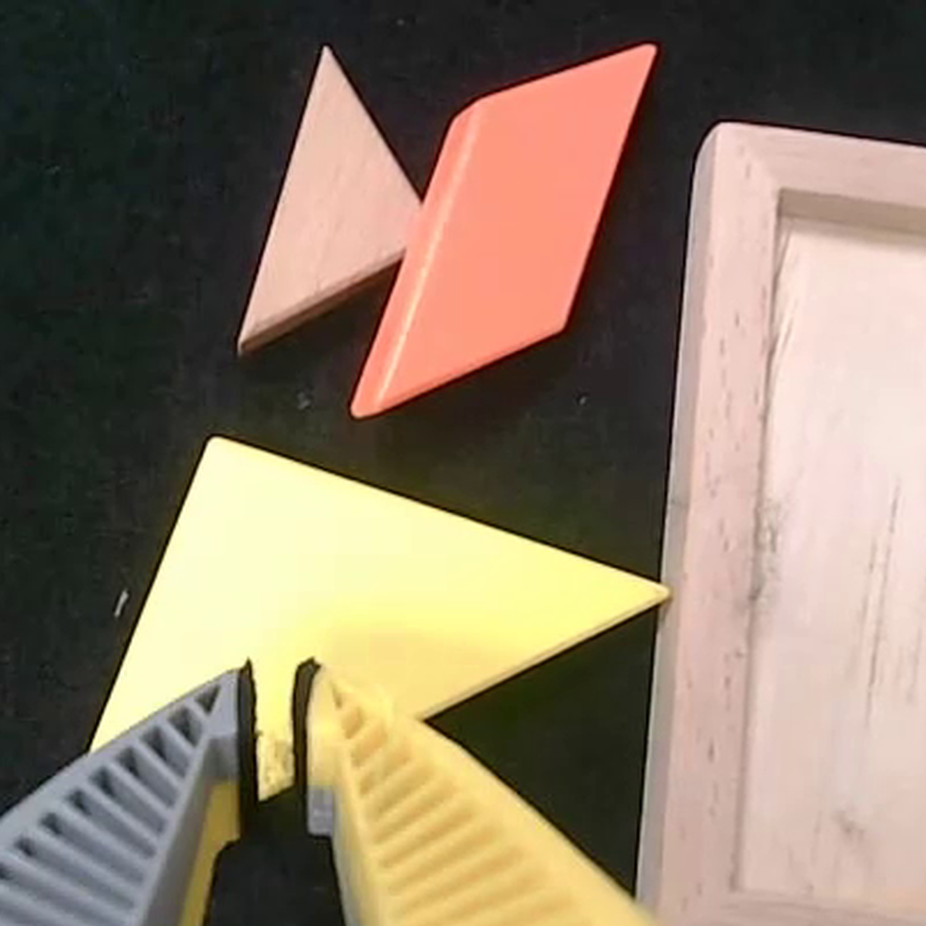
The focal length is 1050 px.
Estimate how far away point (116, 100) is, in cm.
16.5
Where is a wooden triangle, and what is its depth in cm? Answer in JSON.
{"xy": [329, 206], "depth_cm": 15.5}
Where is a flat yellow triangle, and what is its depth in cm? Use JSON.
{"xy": [356, 590], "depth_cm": 14.0}
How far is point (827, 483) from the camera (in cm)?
15.4
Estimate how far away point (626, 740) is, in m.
0.149
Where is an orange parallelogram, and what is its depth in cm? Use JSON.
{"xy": [506, 220], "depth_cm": 14.9}
